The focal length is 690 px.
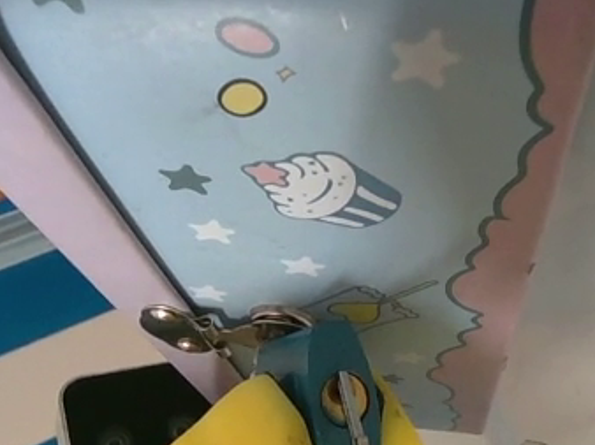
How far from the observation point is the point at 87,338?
2.570ft

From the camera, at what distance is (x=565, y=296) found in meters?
0.250

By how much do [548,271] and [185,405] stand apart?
14.3cm

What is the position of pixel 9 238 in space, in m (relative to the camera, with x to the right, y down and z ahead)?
(-0.321, 0.019, 0.811)

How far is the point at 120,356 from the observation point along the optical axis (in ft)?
2.545

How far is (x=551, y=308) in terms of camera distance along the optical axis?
26.3 cm

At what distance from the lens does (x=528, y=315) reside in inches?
11.15

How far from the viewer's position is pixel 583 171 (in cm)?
21.4

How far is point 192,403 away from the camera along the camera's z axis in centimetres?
20.5

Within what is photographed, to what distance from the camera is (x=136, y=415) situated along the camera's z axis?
19.9 cm

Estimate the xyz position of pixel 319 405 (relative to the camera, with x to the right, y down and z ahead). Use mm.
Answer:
(4, 29, 108)

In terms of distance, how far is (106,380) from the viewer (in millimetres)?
202

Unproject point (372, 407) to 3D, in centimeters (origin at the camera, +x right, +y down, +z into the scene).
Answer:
(1.3, 3.1, 11.4)

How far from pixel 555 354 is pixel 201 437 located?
7.94 inches
